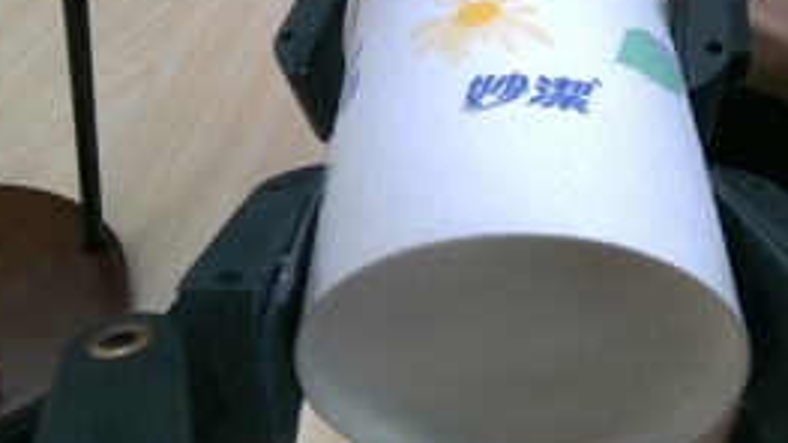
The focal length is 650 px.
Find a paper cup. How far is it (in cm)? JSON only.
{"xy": [522, 345], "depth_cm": 6.8}
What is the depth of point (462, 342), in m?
0.07
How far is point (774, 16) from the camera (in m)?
0.29
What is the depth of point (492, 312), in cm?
6.5
